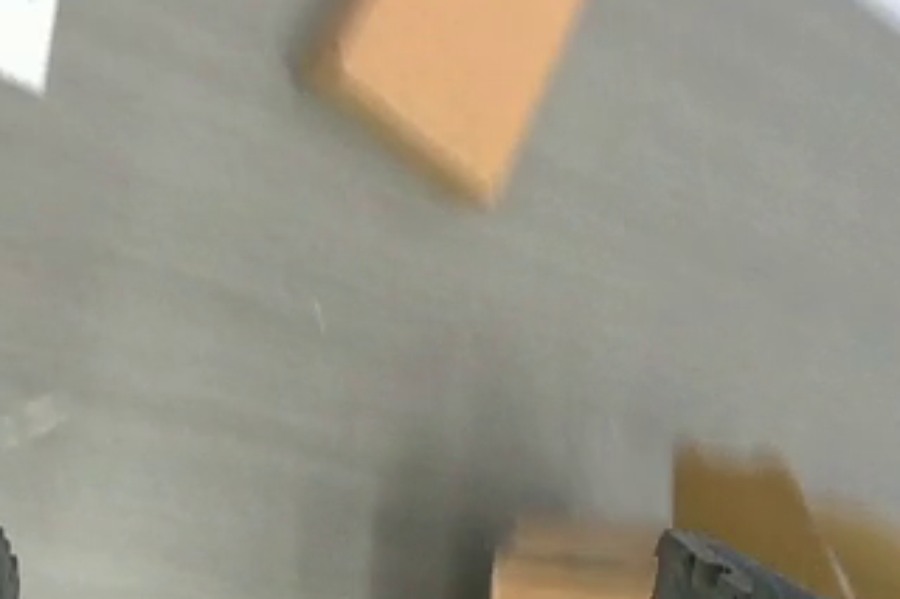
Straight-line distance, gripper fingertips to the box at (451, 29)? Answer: approximately 30.5 cm
